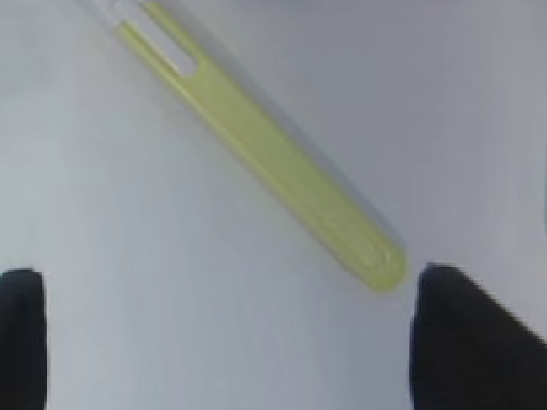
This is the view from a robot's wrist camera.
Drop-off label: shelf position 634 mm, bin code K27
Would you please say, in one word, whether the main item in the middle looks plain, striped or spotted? Plain
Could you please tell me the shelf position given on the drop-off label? The shelf position on the label is 634 mm.
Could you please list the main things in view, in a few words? Slim yellow-green object, pale surface, dark gripper fingers
If you measured straight from the slim yellow strip located at (247, 137) to the spot at pixel (323, 193) with a ruler, what would you get? Around 1.2 inches.
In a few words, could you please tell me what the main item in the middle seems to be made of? Apparently plastic
